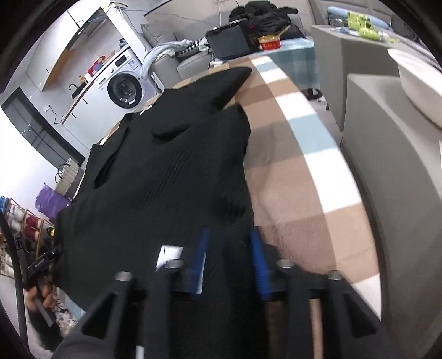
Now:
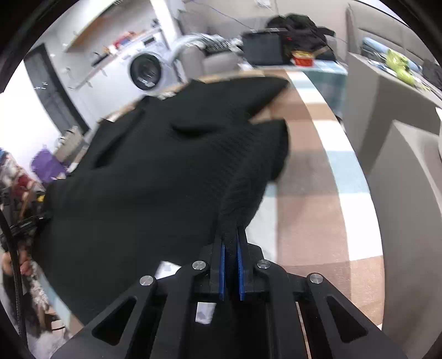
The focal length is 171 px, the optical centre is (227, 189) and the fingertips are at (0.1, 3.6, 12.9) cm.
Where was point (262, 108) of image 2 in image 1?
[231, 98]
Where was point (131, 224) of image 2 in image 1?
[135, 224]
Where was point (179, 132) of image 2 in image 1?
[160, 138]
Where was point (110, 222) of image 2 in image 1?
[118, 229]
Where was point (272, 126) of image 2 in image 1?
[230, 112]
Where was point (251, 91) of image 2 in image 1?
[217, 86]
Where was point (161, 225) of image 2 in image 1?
[158, 217]
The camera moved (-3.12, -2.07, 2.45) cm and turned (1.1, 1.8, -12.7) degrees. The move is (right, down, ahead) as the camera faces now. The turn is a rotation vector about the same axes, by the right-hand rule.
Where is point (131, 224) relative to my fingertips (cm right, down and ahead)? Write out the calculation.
Match in image 1: (135, 224)
Lens distortion: too large to triangulate
Estimated depth ≈ 17.3 cm
Right of the camera ≈ -11.2 cm
Down from the camera ≈ 4.1 cm
Offset = (right, down, depth) - fingertips = (-11.2, 4.1, 17.3) - (0.1, 3.6, 12.9) = (-11.3, 0.5, 4.4) cm
Would closing now pinch that exact spot? no
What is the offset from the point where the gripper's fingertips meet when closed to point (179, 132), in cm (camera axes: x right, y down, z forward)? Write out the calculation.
Match in image 1: (160, 138)
Lens distortion: too large to triangulate
Estimated depth ≈ 25.1 cm
Right of the camera ≈ -7.6 cm
Down from the camera ≈ -9.0 cm
Offset = (right, down, depth) - fingertips = (-7.6, -9.0, 25.1) - (0.1, 3.6, 12.9) = (-7.7, -12.6, 12.2) cm
Would closing now pinch that exact spot? no
